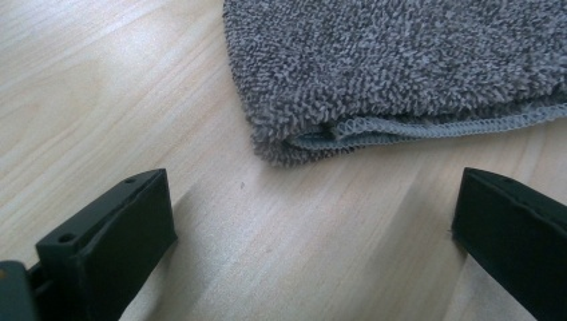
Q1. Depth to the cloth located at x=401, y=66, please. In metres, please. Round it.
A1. Approximately 0.10 metres.

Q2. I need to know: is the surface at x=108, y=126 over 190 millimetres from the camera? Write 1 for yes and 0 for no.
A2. 0

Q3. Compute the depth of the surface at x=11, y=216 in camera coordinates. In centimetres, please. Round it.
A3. Approximately 10 centimetres.

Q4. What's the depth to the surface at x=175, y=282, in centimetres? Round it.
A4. Approximately 9 centimetres.

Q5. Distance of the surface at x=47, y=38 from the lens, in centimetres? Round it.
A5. Approximately 14 centimetres.

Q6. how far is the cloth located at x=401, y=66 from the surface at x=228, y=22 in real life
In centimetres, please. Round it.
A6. Approximately 7 centimetres.

